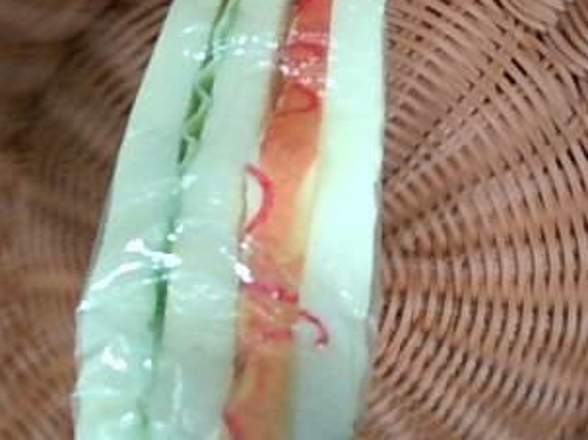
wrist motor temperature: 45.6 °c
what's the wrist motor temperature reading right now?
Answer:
the wrist motor is at 45.6 °c.
Find how much deeper point 396,278 is than point 330,285 in this image. No need to be exact.
Answer:
11 centimeters.
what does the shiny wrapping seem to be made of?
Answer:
it looks like thin clear plastic.
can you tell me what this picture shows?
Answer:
a wrapped sandwich with pale bread, a frilly green layer and an orange-red filling, seen up close against brown wickerwork.
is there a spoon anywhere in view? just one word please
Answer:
no
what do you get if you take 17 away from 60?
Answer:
43
